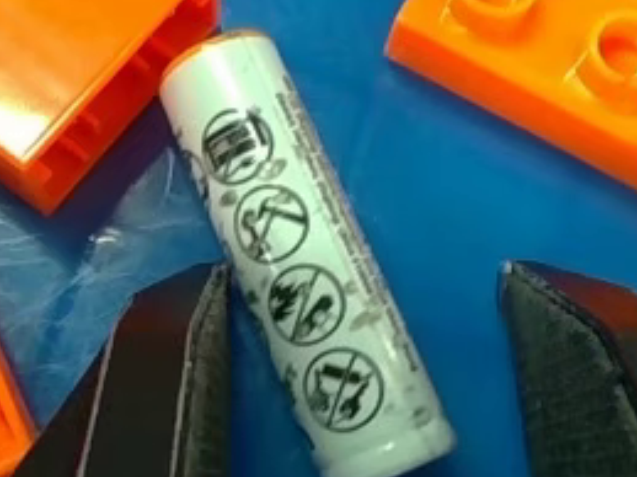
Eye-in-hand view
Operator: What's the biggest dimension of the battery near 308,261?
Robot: Approx. 4.7 cm
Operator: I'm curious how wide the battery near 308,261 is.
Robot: Approx. 1.3 cm
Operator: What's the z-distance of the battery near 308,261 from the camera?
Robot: Approx. 9.4 cm
